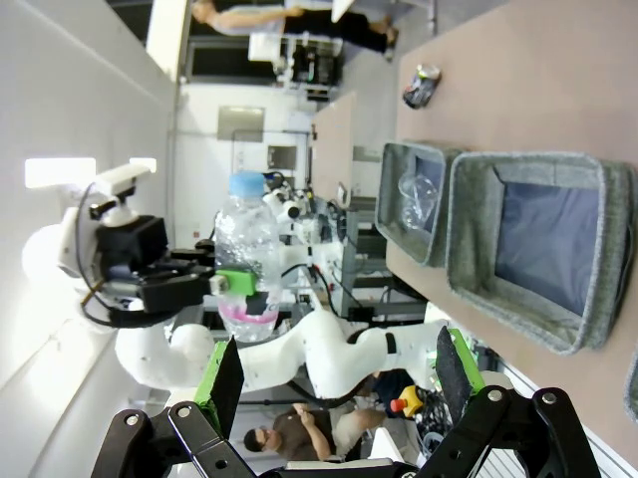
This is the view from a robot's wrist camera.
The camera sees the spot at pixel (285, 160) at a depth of 18.0 ft.
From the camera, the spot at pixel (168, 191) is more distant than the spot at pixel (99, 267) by 15.6 ft.
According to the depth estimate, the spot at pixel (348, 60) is 14.0 ft from the camera.
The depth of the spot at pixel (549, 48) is 1.3 ft.
